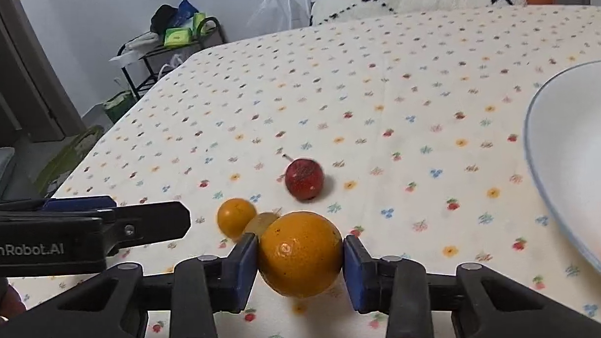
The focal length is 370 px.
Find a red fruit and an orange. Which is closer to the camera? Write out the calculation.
Red fruit: pixel (304, 178), depth ≈ 22.1 cm
Orange: pixel (301, 256), depth ≈ 12.1 cm
Depths: 12.1 < 22.1
Closer: orange
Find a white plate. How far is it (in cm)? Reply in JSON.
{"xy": [600, 123], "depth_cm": 18.1}
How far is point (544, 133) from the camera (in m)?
0.169
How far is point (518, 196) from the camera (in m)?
0.181
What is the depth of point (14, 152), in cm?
116.5
